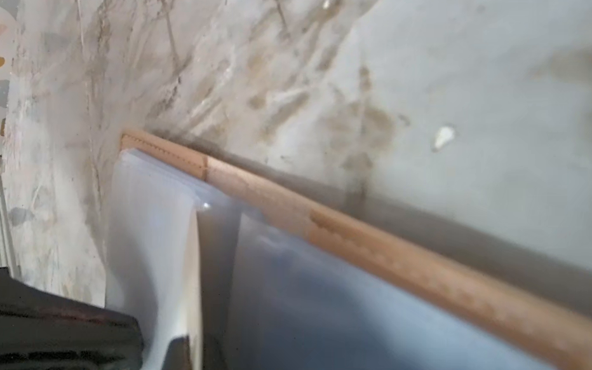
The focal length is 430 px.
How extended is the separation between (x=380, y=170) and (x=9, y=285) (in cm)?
10.8

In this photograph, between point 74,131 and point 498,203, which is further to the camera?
point 74,131

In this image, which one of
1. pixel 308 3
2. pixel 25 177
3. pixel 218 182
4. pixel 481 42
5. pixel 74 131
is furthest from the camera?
pixel 25 177

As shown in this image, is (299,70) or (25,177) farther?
(25,177)

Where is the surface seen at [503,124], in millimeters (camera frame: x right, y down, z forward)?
(29, -9, 70)

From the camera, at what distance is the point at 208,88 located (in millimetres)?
127

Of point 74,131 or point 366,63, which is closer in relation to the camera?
point 366,63

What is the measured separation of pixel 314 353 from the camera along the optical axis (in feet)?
0.31

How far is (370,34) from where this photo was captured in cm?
8.5

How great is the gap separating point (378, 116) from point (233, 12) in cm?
5.6

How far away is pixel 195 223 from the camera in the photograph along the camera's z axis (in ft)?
0.41

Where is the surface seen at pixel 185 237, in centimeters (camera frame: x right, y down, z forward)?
(-3.4, 1.5, 12.8)

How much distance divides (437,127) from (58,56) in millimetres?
277

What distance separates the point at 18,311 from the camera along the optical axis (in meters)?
0.11

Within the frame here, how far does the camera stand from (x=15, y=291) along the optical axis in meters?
0.12

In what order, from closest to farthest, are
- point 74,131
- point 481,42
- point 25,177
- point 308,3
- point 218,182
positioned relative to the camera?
point 481,42, point 308,3, point 218,182, point 74,131, point 25,177

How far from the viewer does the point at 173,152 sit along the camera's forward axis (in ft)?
0.46

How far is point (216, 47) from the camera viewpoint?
0.12 meters

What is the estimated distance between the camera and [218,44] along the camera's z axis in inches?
4.79

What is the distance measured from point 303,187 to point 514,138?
0.138 feet

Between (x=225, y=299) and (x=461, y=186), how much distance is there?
66 mm

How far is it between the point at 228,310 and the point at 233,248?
15mm

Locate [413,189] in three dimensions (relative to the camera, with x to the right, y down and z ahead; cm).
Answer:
(1.9, 0.0, 8.1)
